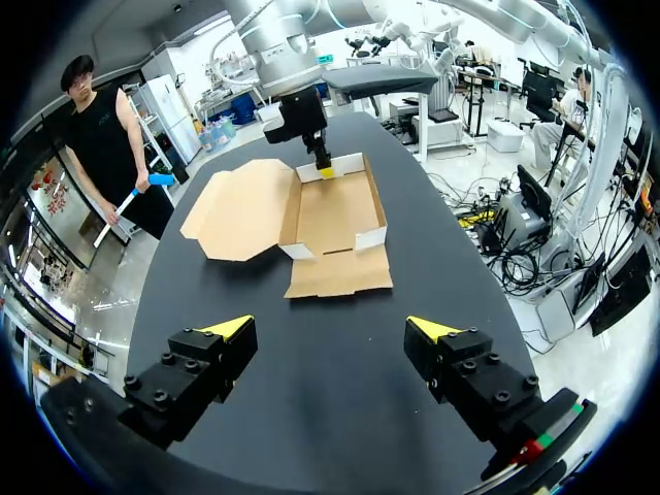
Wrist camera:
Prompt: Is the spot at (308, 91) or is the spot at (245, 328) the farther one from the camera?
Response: spot at (308, 91)

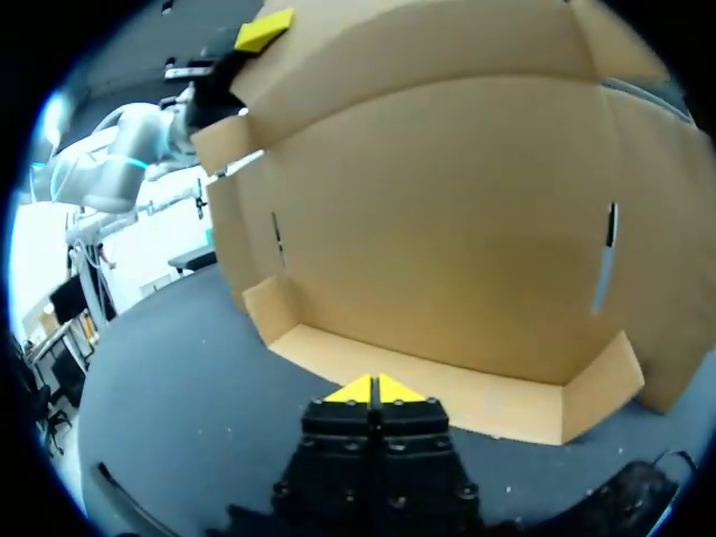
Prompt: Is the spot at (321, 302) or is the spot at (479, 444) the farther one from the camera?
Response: spot at (321, 302)

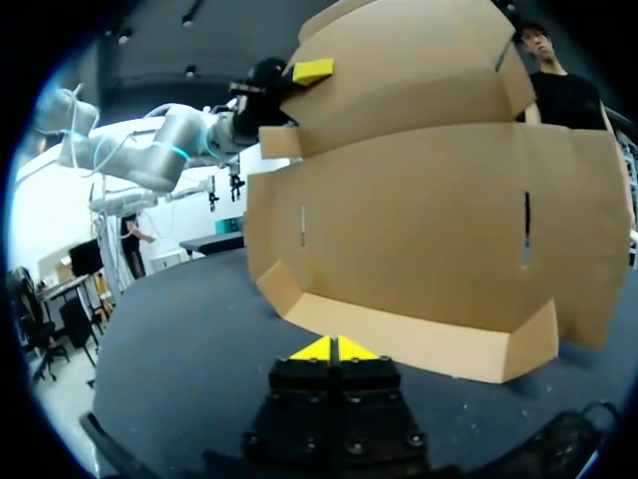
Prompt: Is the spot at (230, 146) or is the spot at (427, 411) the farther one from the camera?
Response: spot at (230, 146)

